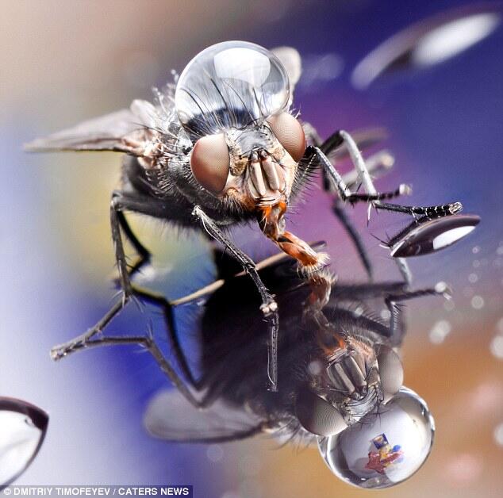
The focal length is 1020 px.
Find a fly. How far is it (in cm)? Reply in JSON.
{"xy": [223, 165], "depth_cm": 2.3}
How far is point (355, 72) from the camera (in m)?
0.030
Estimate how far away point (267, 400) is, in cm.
2.0
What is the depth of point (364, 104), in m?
0.029
